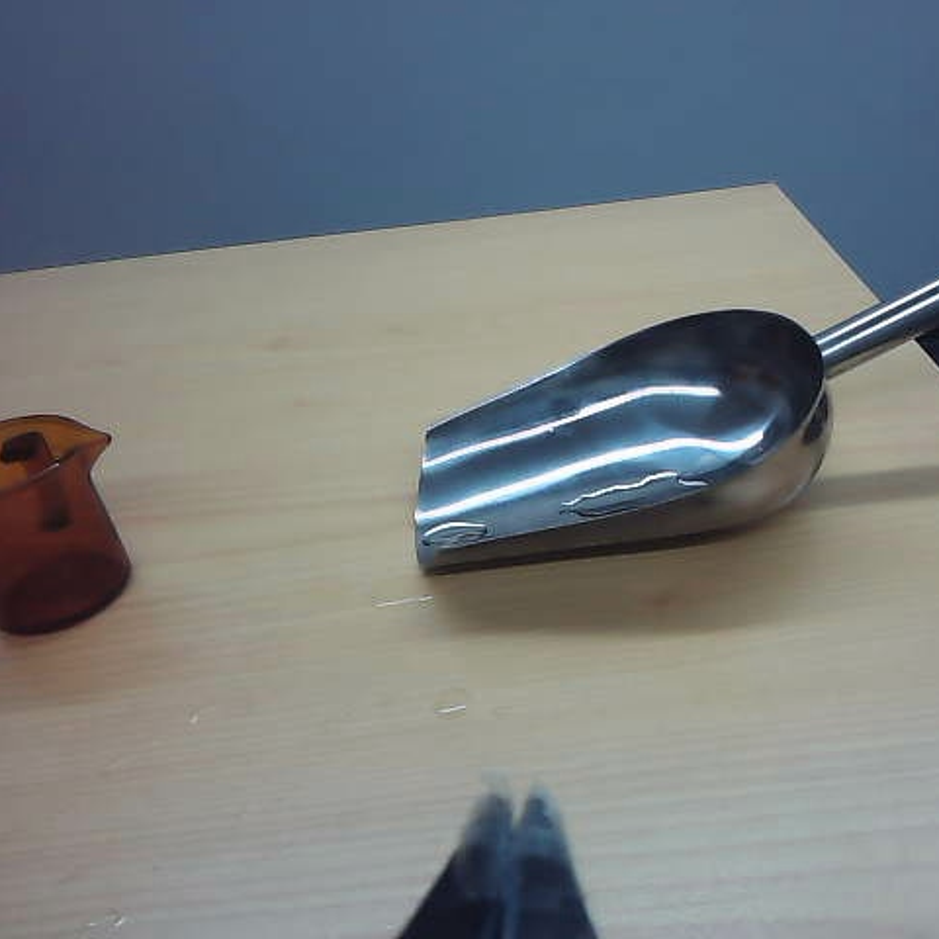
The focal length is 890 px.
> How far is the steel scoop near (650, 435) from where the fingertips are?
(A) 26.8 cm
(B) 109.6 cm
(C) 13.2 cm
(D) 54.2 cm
(A)
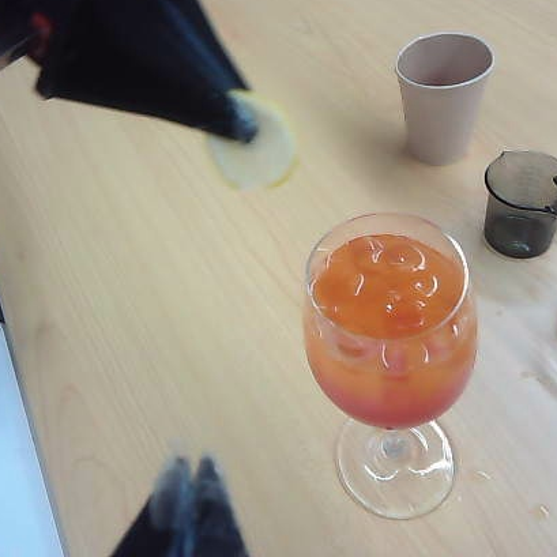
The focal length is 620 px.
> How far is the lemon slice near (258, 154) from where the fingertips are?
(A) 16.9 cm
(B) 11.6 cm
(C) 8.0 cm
(A)
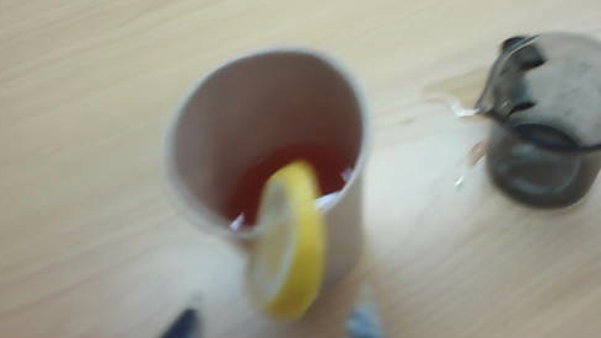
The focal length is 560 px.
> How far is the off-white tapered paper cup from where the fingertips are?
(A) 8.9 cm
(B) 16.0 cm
(B)
